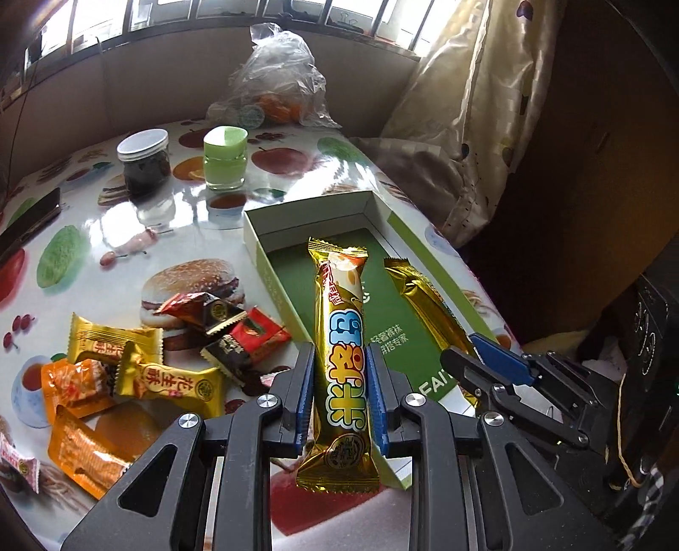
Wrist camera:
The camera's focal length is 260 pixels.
When the gold snack bar seen at [343, 339] and the plastic bag seen at [276, 80] are compared by distance to the camera, the closer is the gold snack bar.
The green box seen at [271, 271] is at a depth of 18 cm.
In the depth comparison of the dark jar seen at [143, 163] and the surface at [505, 249], the closer one is the dark jar seen at [143, 163].
The distance from the camera to the surface at [207, 179] is 26 cm.
When the bench seen at [127, 237] and the green jar seen at [225, 159] are compared by distance to the camera, the closer is the bench.
The camera sees the surface at [183, 383] at a depth of 14 cm.
Comparing the surface at [389, 344] with the surface at [147, 125], the object at greater depth is the surface at [147, 125].
